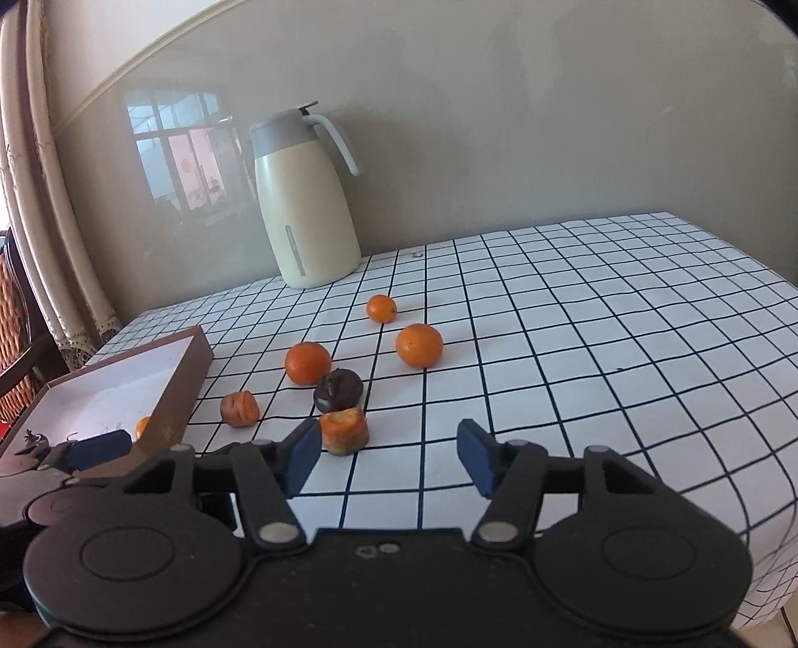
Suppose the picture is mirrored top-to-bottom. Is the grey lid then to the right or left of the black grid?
left
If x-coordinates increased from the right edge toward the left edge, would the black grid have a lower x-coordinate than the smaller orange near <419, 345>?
yes
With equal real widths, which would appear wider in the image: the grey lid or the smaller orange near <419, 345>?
the smaller orange
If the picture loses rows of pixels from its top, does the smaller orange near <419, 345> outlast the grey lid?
yes
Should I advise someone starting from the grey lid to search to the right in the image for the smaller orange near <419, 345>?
yes
